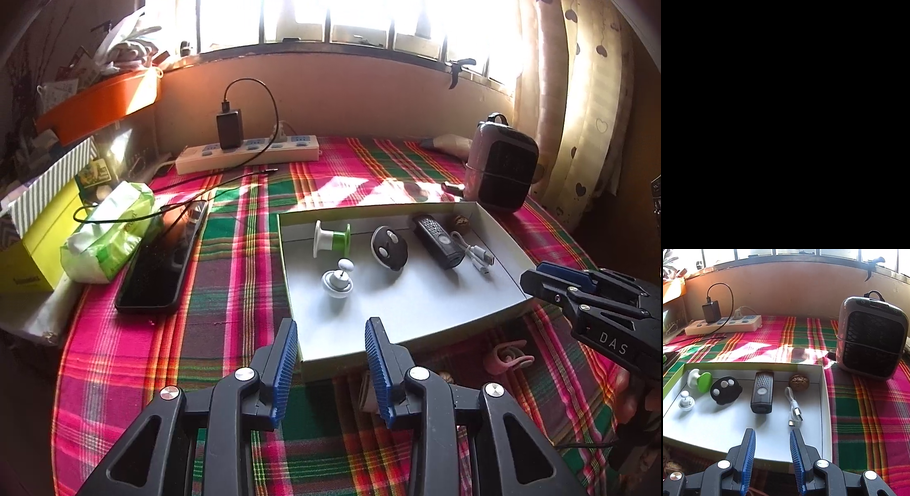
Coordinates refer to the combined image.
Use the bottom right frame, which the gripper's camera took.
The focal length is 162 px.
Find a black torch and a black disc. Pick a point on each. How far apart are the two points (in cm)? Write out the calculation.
Black torch: at (762, 392), depth ≈ 21.1 cm
Black disc: at (725, 390), depth ≈ 22.5 cm
Difference across the image ≈ 5.4 cm
Depth difference = 22.5 − 21.1 = 1.4 cm
Straight-line distance = √(difference across the image² + depth difference²) = √(5.4² + 1.4²) = 5.6 cm
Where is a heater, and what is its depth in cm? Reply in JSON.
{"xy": [872, 338], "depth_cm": 19.8}
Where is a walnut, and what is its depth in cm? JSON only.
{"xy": [673, 468], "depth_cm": 13.6}
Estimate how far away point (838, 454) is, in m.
0.164
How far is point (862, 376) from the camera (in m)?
0.255
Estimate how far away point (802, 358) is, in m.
0.306
